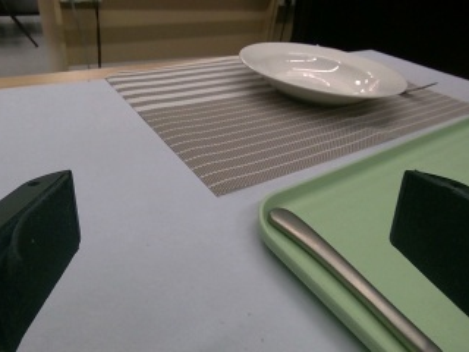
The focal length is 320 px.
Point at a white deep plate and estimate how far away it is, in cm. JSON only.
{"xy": [321, 69], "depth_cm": 47.5}
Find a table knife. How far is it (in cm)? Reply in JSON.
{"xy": [343, 270], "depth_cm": 17.8}
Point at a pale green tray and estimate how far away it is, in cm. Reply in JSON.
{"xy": [359, 198], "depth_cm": 24.3}
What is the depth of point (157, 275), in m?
0.176
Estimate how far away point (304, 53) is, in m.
0.483
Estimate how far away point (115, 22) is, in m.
1.452
